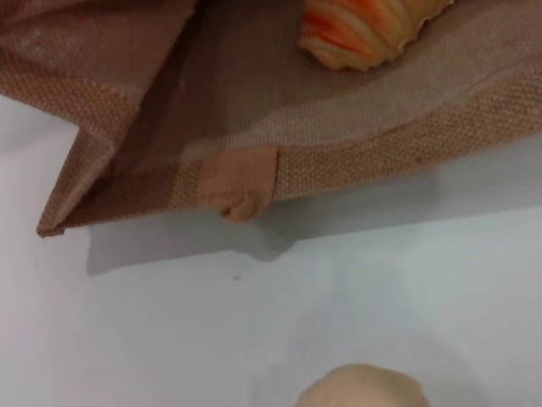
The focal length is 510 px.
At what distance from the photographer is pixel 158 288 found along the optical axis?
0.27m

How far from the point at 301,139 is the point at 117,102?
9.4cm

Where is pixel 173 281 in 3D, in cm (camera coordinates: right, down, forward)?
(-5.4, 4.0, 26.7)

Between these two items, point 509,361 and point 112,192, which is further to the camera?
point 112,192

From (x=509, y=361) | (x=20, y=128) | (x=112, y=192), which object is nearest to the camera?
(x=509, y=361)

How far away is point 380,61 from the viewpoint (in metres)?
0.28

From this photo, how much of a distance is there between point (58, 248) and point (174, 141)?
92 millimetres

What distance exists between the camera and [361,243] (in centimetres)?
24.9

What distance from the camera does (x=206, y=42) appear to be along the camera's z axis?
32.9 centimetres

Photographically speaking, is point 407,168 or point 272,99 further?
point 272,99

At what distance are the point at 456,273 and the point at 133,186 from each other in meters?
0.17

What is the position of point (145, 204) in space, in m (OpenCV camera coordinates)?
(-0.067, 0.000, 0.261)

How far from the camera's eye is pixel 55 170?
12.86 inches

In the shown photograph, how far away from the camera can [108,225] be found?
29.4cm

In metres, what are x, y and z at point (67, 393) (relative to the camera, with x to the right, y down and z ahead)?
(-0.102, 0.092, 0.253)

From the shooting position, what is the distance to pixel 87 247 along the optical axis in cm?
29.1

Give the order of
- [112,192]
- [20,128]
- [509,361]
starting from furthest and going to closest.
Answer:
[20,128] > [112,192] > [509,361]

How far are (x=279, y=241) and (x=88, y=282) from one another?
0.11m

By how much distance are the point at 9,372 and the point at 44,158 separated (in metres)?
0.14

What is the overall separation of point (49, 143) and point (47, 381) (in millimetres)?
155

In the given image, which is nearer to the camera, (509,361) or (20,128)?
(509,361)

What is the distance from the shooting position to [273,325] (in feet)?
0.79

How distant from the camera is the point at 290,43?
31.4cm
